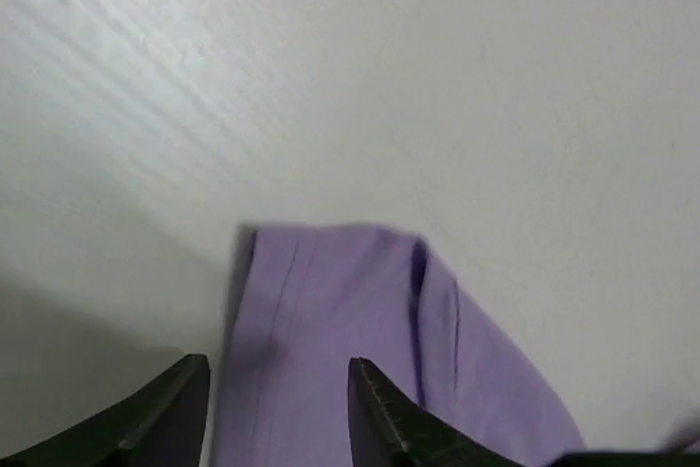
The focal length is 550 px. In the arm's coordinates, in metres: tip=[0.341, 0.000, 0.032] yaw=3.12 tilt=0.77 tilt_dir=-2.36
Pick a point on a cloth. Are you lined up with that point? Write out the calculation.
Cloth: at (331, 296)
Where the gripper would land if lowered vertically: (238, 342)
Gap right in the picture ≈ 0.034 m
Gap up in the picture ≈ 0.009 m
Picture right, in the arm's axes = (cos(yaw), sin(yaw)) = (cos(3.12), sin(3.12)) = (-1.000, 0.022)
Picture up, in the arm's axes = (-sin(yaw), cos(yaw)) = (-0.022, -1.000)
Move = gap right × picture right + gap up × picture up = 0.034 × (-1.000, 0.022) + 0.009 × (-0.022, -1.000) = (-0.034, -0.008) m
Goal = tip + move = (0.341, 0.000) + (-0.034, -0.008) = (0.307, -0.008) m
Length of the move = √((-0.034)² + (-0.008)²) = 0.035 m
Lined up (within 0.02 m)? 0.035 ≥ 0.02, so no
